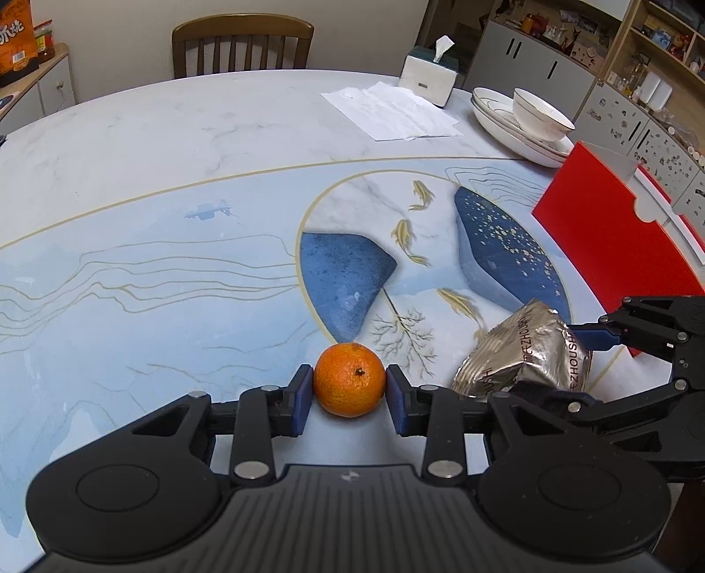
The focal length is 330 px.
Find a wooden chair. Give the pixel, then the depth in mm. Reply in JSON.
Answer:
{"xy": [244, 26], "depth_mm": 753}

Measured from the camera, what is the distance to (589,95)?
1348mm

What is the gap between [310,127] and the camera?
0.34 m

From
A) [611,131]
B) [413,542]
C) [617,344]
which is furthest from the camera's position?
[611,131]

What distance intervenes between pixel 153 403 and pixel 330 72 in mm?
561

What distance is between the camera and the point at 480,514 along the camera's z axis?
0.154 feet

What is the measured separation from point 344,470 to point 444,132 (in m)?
0.46

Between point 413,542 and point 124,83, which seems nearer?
point 413,542

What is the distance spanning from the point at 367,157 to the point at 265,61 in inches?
36.23

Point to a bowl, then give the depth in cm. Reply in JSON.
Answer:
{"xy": [529, 124], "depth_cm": 39.9}

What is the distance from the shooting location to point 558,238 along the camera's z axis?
314mm

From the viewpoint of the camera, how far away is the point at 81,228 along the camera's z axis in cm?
20.1

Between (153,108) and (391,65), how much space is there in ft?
3.85

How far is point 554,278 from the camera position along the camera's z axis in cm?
28.1

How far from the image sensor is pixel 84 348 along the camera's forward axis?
15.3 centimetres

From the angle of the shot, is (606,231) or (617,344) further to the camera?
(606,231)

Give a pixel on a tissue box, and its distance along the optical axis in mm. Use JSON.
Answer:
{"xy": [430, 77], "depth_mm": 442}

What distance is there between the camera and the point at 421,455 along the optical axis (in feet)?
0.54

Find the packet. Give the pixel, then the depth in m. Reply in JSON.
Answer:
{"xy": [525, 353], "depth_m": 0.163}

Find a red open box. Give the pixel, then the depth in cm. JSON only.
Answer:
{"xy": [613, 247], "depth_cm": 25.2}

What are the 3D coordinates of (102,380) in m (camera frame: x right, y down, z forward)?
(-0.142, 0.050, 0.147)

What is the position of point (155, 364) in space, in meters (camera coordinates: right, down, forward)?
(-0.110, 0.040, 0.162)

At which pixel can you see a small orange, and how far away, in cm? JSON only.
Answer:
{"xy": [349, 380], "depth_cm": 14.1}
